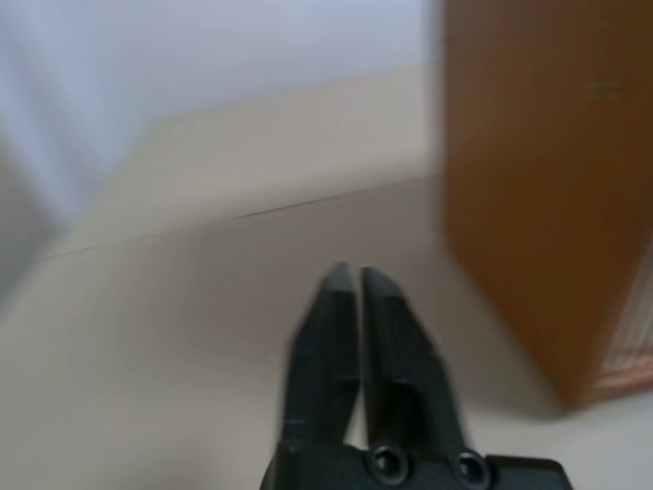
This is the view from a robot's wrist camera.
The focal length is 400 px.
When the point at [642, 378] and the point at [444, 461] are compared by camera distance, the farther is the point at [642, 378].
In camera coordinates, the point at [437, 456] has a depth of 6.1 cm.
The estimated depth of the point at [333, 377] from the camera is 7.1 cm.
